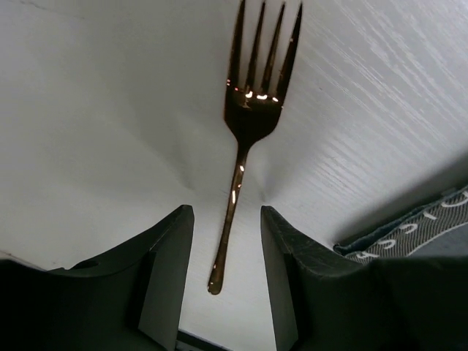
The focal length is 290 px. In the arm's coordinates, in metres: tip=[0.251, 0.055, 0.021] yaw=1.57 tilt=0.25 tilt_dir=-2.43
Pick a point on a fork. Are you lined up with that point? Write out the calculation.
Fork: pixel (252, 112)
Where the gripper would land: (228, 199)
Gap right in the image ≈ 0.012 m
Gap up in the image ≈ 0.053 m
Image right, in the arm's axes = (cos(yaw), sin(yaw)) = (cos(1.57), sin(1.57)) = (0.001, 1.000)
Image up, in the arm's axes = (-sin(yaw), cos(yaw)) = (-1.000, 0.001)
Move = gap right · image right + gap up · image up = 0.012 · (0.001, 1.000) + 0.053 · (-1.000, 0.001) = (-0.053, 0.012) m
New position = tip + move = (0.251, 0.055) + (-0.053, 0.012) = (0.198, 0.067) m
Distance to move = √((-0.053)² + 0.012²) = 0.054 m
Lined up (within 0.02 m)? 0.054 ≥ 0.02, so no
